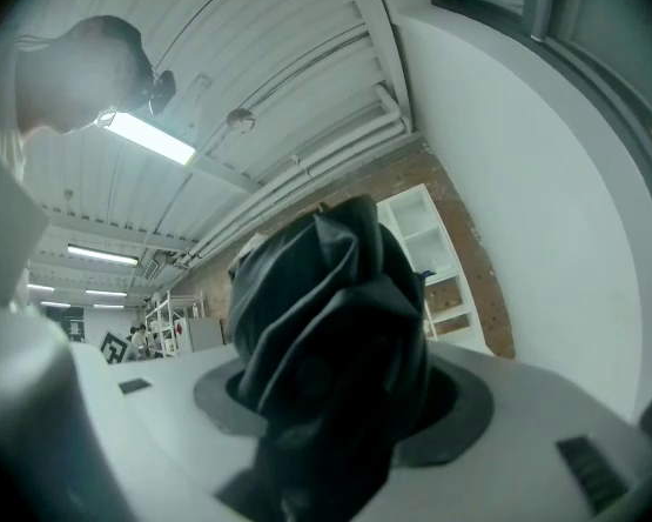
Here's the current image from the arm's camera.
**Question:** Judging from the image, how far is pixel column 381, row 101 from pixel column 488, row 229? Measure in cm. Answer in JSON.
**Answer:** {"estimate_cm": 152}

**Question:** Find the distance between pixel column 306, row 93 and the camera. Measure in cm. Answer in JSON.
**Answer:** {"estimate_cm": 117}

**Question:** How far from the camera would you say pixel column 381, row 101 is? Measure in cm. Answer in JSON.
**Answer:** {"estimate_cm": 130}

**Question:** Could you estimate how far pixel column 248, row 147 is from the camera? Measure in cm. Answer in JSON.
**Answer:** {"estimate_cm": 158}

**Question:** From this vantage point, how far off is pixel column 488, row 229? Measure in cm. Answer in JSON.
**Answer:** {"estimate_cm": 96}

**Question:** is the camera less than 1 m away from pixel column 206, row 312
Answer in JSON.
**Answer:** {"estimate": false}

